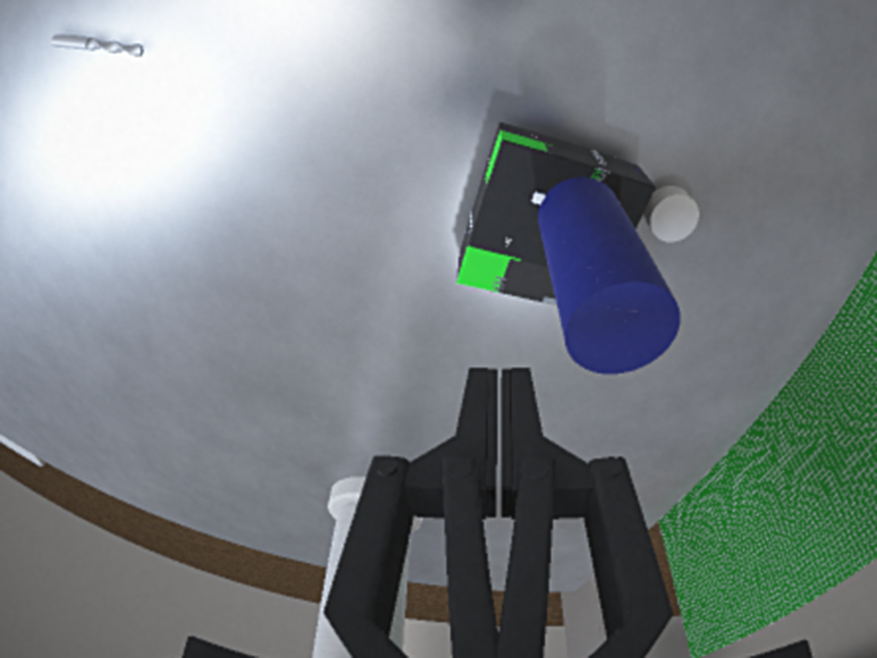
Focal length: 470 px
How much do the fingers need to go left or right to get in line with the cylinder, in centimetres? Use signs: + is left. -> -3.1
How much do the fingers need to go left or right to get in line with the drill bit, in centimetres? Use signs: + is left. -> +22.3
How much do the fingers need to go left or right to get in line with the box at 516,208, in centimetres? Use signs: + is left. -> -0.7
How much do the fingers need to go left or right to get in line with the cap, in centimetres? Use signs: + is left. -> -9.0
How much do the fingers need to go left or right to get in line with pixel 273,22, in centimetres? Positive means left. -> +10.8
How much do the fingers need to go left or right to get in line with pixel 623,419, in centimetres? Positive means left. -> -9.5
tcp to the cylinder along the approach axis, how far
Measure in centimetres. -> 2.8
